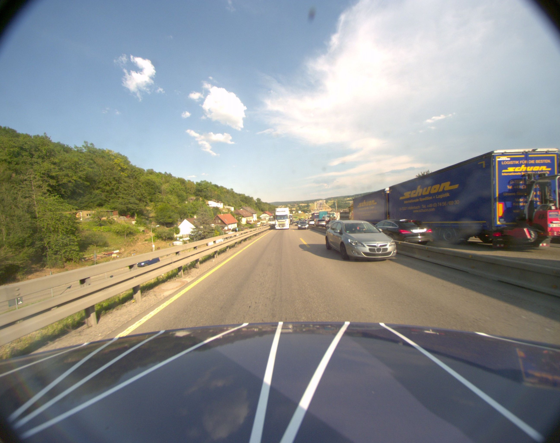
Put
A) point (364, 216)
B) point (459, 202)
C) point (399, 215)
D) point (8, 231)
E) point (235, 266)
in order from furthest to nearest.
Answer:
point (8, 231) > point (364, 216) > point (399, 215) > point (459, 202) > point (235, 266)

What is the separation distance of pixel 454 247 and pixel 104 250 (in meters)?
56.7

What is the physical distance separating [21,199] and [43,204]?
220 centimetres

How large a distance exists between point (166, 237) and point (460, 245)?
211ft

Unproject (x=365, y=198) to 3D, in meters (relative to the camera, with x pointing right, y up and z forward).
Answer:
(8.81, 2.61, 20.45)

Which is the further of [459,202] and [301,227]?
[301,227]

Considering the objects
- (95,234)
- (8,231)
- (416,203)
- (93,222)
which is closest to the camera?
(416,203)

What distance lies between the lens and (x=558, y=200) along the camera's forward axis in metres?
6.69

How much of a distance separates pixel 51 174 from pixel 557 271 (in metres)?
79.0

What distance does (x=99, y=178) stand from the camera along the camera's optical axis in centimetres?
6348

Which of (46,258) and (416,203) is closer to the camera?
(416,203)

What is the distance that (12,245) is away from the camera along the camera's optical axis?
2602 centimetres

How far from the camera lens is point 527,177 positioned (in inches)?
298

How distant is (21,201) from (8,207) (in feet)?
5.11

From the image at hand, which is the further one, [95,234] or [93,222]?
[93,222]

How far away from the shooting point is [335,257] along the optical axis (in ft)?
27.8

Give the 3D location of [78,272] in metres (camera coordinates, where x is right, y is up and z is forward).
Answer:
(-32.21, -7.79, 31.26)

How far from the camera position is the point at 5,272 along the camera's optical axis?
79.0 feet

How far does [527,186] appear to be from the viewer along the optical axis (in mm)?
7584

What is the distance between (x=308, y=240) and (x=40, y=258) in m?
46.2

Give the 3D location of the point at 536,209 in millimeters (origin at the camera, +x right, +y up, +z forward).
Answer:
(10180, 577, 7841)

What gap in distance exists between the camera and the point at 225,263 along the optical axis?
803 centimetres

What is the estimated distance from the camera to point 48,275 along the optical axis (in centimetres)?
2689
